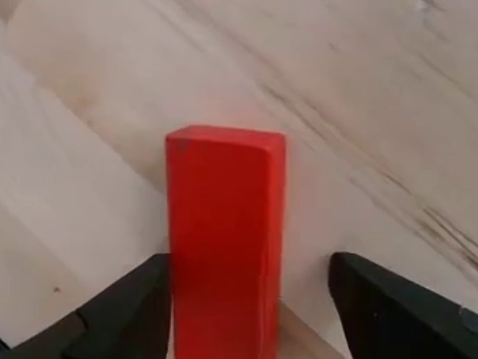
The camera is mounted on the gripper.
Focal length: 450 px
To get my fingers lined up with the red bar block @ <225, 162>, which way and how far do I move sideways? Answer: left by 0.9 centimeters
